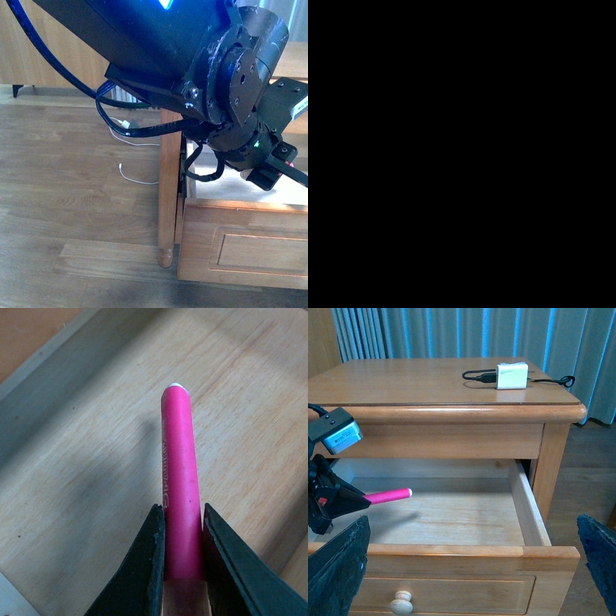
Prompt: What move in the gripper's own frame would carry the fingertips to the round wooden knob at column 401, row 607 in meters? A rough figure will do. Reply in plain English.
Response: For the tool tip to get to the round wooden knob at column 401, row 607, move it 0.06 metres left, 0.20 metres down and 0.08 metres forward.

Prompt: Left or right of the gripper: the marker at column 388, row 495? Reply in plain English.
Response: The side of the gripper that the marker at column 388, row 495 is on is the left.

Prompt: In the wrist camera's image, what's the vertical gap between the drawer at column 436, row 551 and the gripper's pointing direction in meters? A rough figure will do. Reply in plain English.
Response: Measured in the wrist cam image, the drawer at column 436, row 551's vertical distance from the end effector's aim line is 0.13 metres down.

